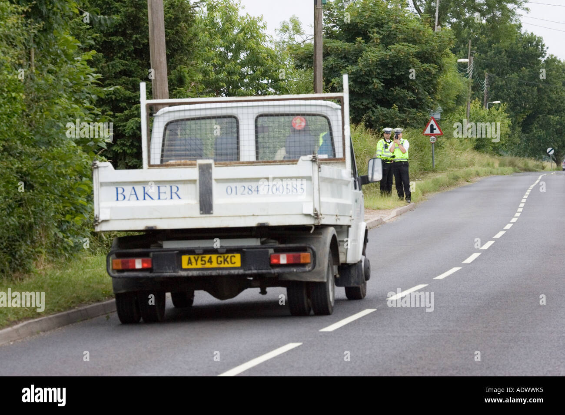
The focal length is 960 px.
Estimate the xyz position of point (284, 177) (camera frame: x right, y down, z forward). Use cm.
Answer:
(2, -29, 943)

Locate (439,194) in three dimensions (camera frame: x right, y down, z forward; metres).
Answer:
(5.60, -0.47, 34.47)

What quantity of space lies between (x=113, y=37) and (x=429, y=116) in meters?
15.7

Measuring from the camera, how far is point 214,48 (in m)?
50.9

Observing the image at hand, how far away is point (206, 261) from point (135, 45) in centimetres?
2055

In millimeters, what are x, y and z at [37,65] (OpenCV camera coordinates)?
(-3447, -2003, 13562)

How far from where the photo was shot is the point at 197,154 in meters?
11.1

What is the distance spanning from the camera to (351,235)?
1130 centimetres

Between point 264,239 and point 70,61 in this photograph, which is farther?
point 70,61

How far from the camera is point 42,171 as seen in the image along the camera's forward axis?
39.3 ft

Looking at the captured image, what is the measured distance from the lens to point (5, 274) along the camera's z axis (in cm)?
1221

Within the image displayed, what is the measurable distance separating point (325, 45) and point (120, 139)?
14.1 meters

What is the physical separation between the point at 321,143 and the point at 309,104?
494 millimetres

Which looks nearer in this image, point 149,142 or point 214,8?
point 149,142

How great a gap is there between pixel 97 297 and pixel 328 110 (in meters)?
3.61

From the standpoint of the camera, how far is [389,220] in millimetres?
25344

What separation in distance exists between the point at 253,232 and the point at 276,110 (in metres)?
1.95

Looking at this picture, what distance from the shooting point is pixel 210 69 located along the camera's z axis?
49438 millimetres

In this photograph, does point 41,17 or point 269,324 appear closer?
point 269,324

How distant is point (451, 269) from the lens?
597 inches
